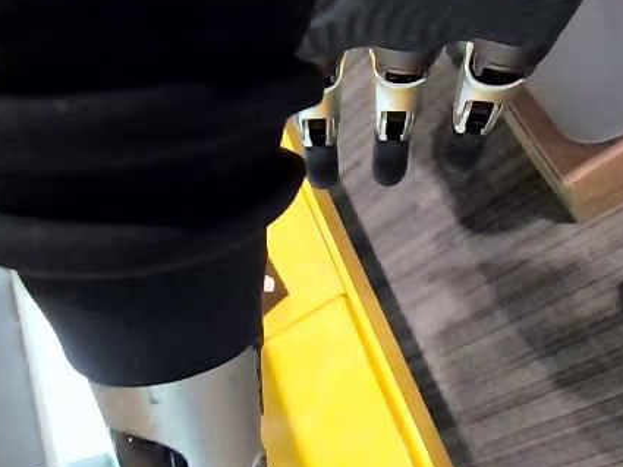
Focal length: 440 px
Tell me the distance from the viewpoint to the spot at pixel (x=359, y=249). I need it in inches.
28.9
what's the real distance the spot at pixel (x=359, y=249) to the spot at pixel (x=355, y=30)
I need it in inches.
26.2
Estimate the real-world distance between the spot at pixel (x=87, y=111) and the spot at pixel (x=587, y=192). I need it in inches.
18.4
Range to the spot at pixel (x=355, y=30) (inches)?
2.9
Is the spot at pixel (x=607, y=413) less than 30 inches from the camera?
yes
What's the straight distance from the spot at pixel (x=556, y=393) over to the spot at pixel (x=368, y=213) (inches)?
14.7
